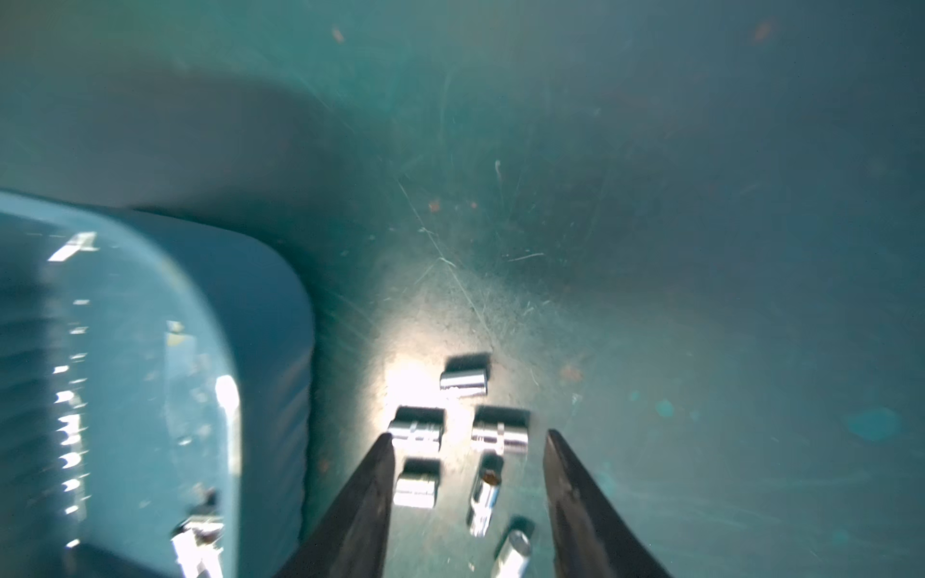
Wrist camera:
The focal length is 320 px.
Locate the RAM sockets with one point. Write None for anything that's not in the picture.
None

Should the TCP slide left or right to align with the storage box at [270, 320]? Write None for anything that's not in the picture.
Left

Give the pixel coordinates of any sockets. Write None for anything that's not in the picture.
[463, 380]

